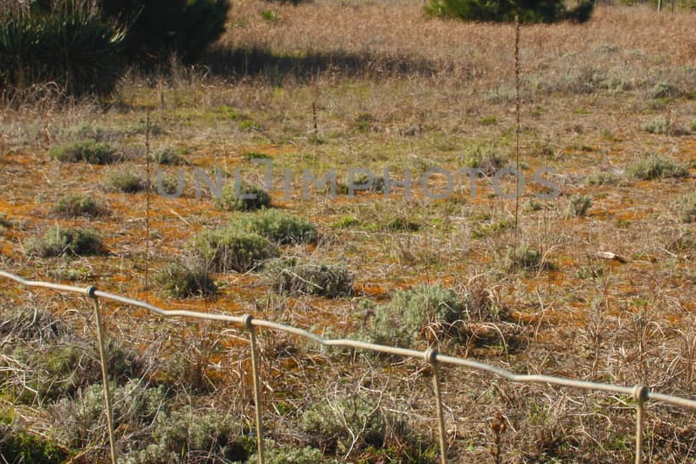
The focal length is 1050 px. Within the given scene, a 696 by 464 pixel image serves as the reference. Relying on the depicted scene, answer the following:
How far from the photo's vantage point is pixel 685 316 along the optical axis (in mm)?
5032

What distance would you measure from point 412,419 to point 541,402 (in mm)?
483

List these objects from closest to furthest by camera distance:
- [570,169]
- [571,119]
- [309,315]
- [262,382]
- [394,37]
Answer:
[262,382] < [309,315] < [570,169] < [571,119] < [394,37]

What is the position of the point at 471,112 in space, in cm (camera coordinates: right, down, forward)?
(142, -138, 1201)

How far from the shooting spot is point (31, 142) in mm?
9763

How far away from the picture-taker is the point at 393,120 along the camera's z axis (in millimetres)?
11504

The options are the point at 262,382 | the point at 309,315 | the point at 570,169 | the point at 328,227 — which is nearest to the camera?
the point at 262,382

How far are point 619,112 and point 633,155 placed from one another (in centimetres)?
270

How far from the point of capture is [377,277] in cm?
581

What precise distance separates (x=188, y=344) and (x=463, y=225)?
2971 mm

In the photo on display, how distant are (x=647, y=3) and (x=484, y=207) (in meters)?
32.6

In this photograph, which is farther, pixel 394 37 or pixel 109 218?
pixel 394 37

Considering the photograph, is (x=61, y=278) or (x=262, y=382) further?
(x=61, y=278)

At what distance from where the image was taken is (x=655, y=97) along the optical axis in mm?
13342

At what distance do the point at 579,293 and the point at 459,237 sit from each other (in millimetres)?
1236

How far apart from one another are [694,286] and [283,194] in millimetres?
3457

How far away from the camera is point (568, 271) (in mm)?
5878

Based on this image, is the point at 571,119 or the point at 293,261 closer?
the point at 293,261

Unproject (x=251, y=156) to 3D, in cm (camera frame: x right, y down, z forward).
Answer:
(-89, -70, 961)

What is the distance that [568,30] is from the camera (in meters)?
22.9

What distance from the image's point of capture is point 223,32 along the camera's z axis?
658 inches

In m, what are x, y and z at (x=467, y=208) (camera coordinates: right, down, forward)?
(0.85, -0.17, 7.47)

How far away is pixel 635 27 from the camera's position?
2409cm
